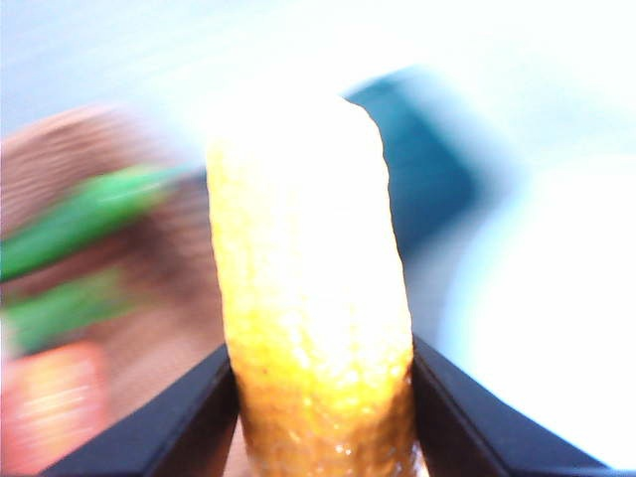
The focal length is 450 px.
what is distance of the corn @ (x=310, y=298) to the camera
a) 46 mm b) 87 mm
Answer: b
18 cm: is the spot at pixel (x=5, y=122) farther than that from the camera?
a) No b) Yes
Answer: b
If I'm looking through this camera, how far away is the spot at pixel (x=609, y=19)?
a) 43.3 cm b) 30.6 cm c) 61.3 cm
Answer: c
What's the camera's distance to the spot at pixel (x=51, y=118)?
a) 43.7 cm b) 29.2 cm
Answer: b
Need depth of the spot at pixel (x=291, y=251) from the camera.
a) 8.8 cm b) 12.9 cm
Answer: a
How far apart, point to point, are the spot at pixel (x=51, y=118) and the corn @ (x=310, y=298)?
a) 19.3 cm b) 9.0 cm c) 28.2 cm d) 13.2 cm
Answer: c
